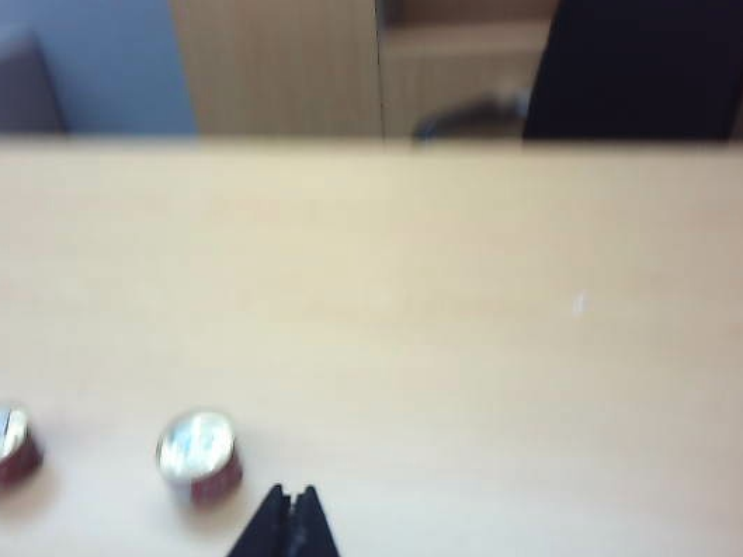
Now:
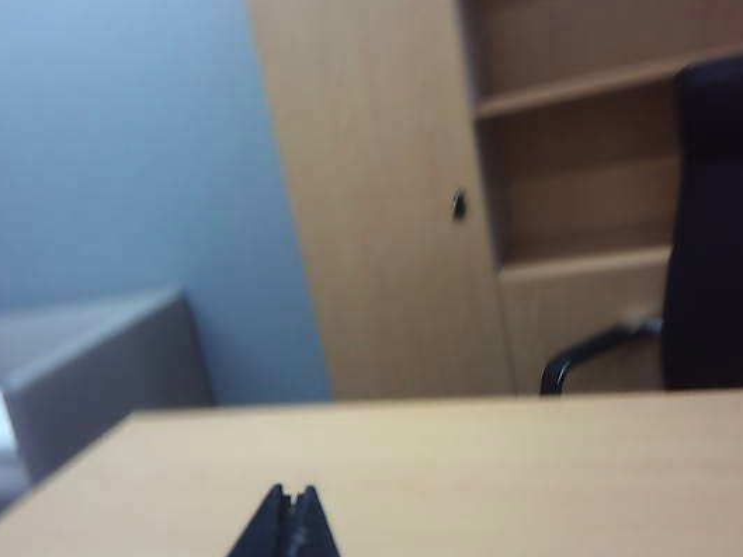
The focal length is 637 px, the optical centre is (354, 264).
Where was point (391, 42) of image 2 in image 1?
out of view
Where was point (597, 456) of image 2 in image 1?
[436, 188]
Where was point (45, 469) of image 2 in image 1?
out of view
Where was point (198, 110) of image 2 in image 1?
out of view
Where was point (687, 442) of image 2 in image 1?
[518, 178]
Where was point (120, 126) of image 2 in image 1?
out of view
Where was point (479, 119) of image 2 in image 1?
out of view
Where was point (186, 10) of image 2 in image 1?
out of view
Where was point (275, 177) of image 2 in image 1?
out of view
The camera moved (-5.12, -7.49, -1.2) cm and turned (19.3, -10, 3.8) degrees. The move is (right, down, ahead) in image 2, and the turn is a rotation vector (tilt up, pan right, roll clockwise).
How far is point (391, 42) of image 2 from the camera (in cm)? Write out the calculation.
In image 1: out of view, so can't triangulate
Depth ≈ 156.9 cm
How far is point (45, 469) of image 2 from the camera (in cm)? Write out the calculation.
In image 1: out of view, so can't triangulate
Depth ≈ 194.5 cm
